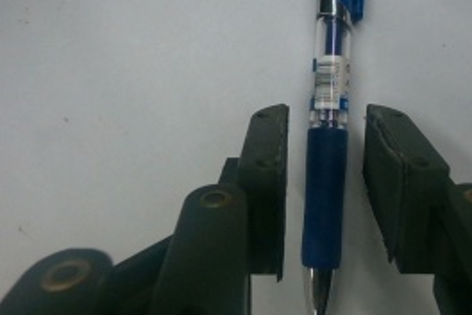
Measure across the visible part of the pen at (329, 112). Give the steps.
True span: about 1.1 cm
Opposite edges: (309, 111), (346, 114)
Apparent span = sqrt((346 - 309)^2 + (114 - 111)^2) = 37 px
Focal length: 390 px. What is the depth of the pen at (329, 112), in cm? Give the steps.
Distance = focal length * true span / apparent span = 390 * 1.1 / 37 = 11.6 cm
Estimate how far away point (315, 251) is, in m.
0.090
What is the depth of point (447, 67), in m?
0.117
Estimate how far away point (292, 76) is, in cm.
12.8
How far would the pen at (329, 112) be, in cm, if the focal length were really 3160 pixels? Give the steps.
Distance = focal length * true span / apparent span = 3160 * 1.1 / 37 = 93.9 cm
